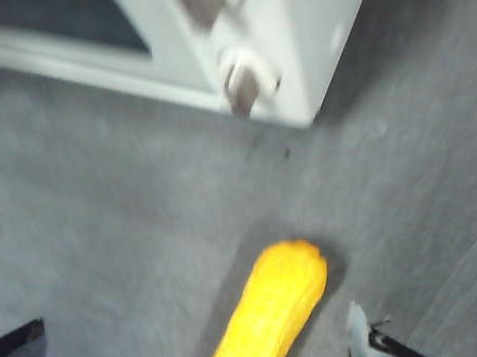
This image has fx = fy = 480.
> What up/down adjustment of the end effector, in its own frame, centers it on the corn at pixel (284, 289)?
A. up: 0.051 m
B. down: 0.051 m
B
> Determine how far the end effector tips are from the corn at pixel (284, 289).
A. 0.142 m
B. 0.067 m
A
